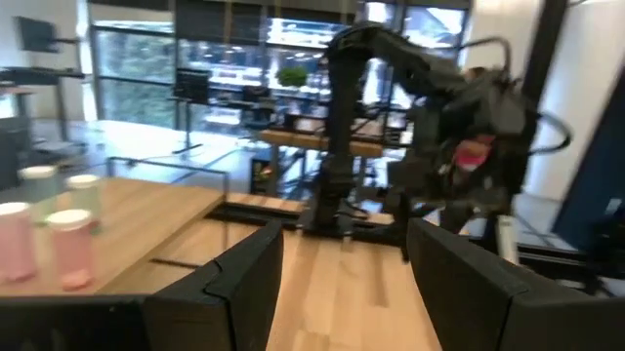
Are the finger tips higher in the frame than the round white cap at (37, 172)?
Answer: No.
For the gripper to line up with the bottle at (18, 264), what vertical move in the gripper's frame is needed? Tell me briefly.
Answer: Offset is 10.0 centimeters down.
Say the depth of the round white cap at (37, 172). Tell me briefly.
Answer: Somewhere near 33.2 centimeters.
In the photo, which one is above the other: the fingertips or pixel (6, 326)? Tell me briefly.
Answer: The fingertips appear above pixel (6, 326) in the photo.
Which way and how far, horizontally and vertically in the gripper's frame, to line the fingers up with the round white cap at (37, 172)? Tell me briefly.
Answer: Move 30.7 centimeters left and 5.2 centimeters down.
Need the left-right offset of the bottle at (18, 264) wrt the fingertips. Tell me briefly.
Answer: About 25.6 centimeters left, I think.
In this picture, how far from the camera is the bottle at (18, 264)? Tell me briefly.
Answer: 25.9 centimeters from the camera.
